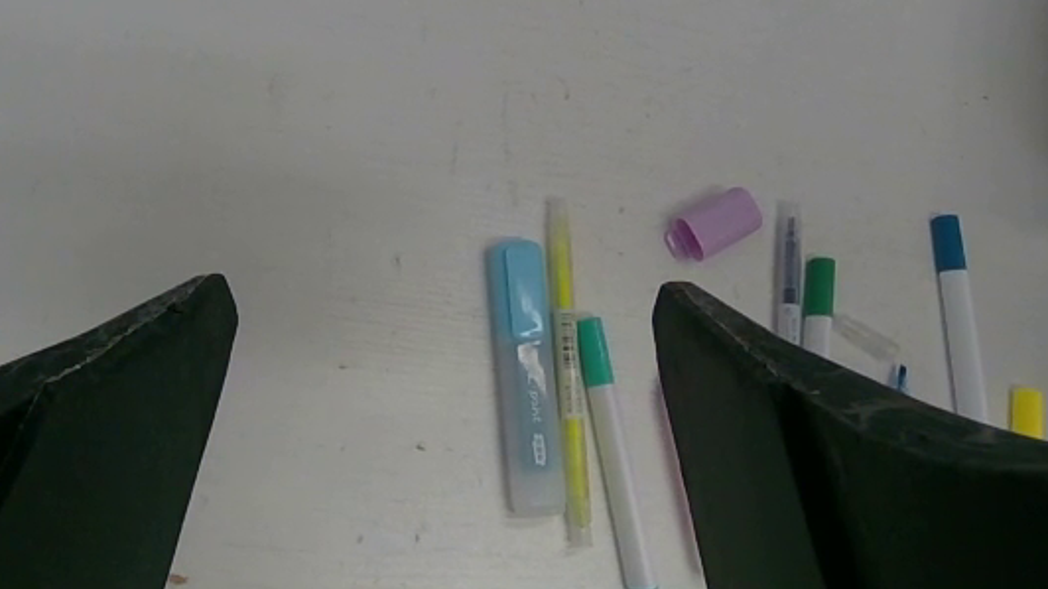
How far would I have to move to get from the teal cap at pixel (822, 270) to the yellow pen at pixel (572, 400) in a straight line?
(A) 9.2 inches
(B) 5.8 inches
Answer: (B)
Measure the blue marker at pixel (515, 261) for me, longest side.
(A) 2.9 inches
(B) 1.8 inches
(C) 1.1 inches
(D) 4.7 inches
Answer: (D)
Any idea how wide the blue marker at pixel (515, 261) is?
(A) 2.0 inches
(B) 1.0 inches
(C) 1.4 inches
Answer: (B)
